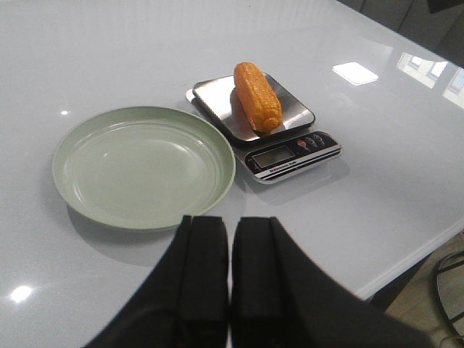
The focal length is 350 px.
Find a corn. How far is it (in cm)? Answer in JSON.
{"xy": [259, 101], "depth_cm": 43.5}
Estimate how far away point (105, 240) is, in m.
0.352
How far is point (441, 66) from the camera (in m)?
0.780
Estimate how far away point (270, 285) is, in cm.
8.5
